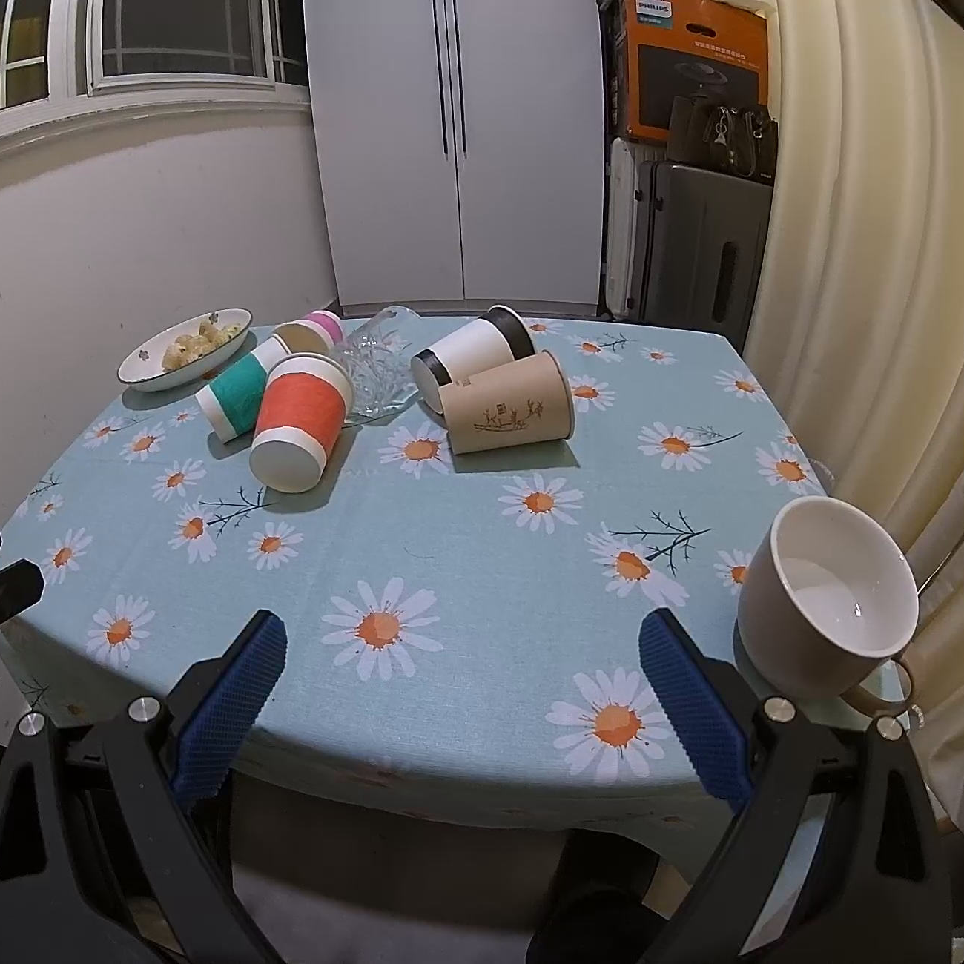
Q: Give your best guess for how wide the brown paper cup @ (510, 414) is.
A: 0.057 m
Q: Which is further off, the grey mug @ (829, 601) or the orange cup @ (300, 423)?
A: the orange cup
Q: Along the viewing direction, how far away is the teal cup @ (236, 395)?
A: 0.347 m
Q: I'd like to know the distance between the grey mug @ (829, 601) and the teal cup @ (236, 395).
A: 0.459 m
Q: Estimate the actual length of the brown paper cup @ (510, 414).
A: 0.088 m
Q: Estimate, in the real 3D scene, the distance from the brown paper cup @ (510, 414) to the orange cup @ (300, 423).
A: 0.143 m
